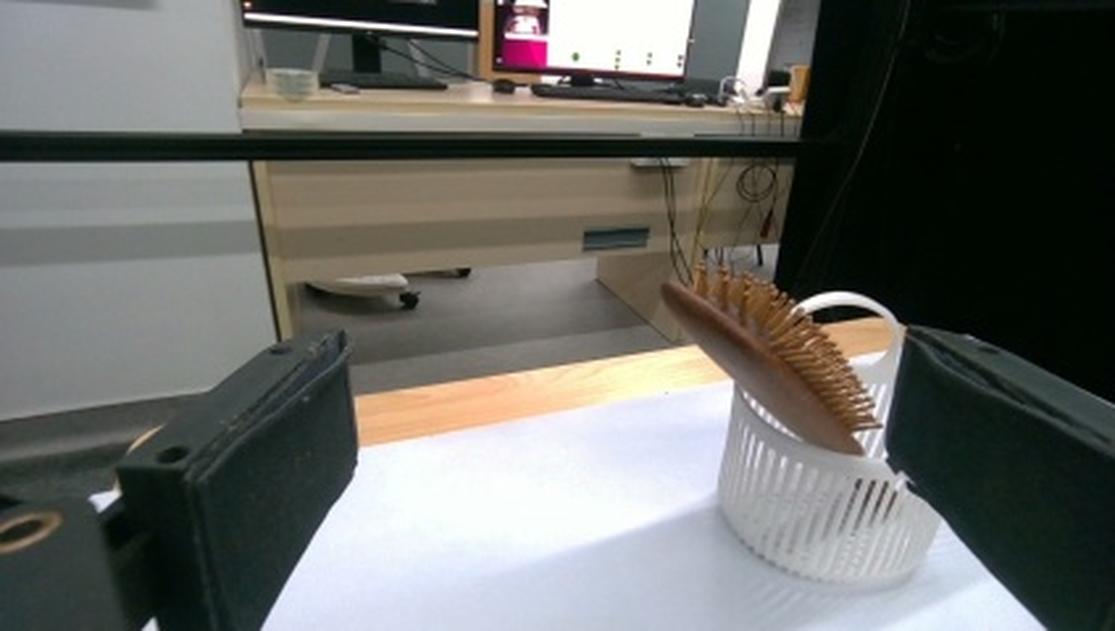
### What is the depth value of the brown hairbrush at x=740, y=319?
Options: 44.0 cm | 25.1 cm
25.1 cm

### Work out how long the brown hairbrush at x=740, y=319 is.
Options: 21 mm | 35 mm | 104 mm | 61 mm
104 mm

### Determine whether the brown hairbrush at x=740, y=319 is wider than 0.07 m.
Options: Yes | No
No

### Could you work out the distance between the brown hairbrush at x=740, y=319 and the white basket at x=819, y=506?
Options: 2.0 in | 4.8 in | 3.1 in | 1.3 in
4.8 in

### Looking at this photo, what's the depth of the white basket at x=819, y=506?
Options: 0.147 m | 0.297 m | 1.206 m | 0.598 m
0.297 m

